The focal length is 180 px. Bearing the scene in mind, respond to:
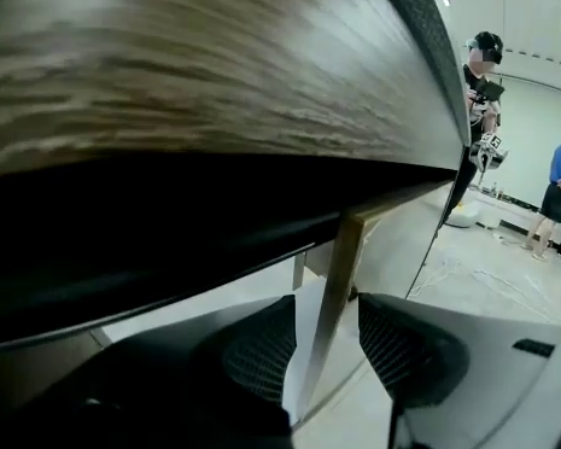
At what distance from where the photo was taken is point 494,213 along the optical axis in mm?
1408

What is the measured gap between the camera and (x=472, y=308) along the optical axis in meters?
0.628

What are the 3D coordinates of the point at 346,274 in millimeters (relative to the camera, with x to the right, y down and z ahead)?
(34, 28, 92)

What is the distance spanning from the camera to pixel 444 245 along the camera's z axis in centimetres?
119.2

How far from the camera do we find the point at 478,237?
1.295 meters

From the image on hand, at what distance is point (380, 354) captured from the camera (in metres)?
0.071

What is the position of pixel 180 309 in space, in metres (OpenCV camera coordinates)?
(-0.434, 0.360, 0.739)

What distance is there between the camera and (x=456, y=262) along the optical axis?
0.982 metres

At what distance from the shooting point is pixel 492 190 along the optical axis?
158.7cm

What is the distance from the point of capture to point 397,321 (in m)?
0.060

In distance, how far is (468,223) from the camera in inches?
56.12
